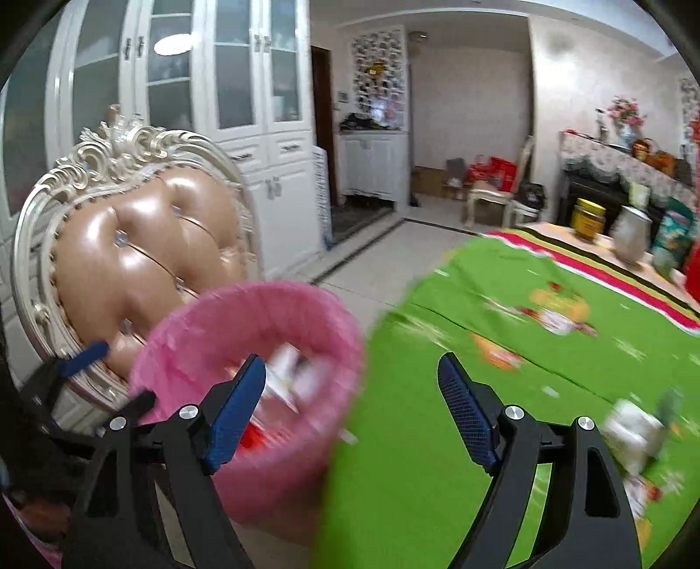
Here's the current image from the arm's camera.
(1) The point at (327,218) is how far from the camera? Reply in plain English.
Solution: That's 2.27 m.
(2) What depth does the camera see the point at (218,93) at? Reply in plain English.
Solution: Looks like 1.00 m.
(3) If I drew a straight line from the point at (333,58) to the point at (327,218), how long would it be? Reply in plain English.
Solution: 2.25 m or so.
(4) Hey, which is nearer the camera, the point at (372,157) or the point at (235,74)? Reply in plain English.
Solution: The point at (235,74).
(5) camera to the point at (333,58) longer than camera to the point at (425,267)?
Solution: yep
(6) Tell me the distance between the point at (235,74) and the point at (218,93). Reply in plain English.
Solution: I'd say 0.16 m.
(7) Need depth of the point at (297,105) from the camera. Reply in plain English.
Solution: Around 1.46 m.
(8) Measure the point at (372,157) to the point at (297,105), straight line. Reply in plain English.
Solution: Estimated: 1.67 m.
